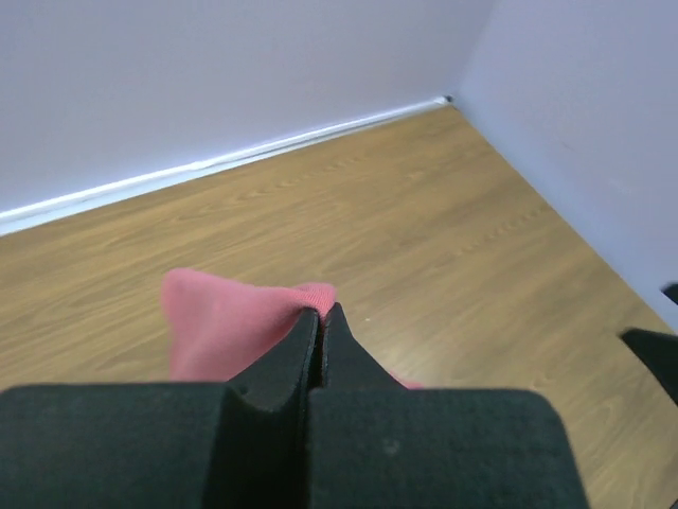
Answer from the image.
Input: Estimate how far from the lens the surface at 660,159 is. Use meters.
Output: 0.611 m.
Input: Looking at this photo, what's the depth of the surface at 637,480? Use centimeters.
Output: 50.5 cm.
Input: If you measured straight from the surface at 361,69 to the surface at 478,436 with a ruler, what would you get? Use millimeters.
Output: 747 mm.
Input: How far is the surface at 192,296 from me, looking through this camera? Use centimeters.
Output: 17.0 cm.
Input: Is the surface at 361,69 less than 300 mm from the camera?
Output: Nope.
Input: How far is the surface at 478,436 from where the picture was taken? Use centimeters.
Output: 3.1 cm.
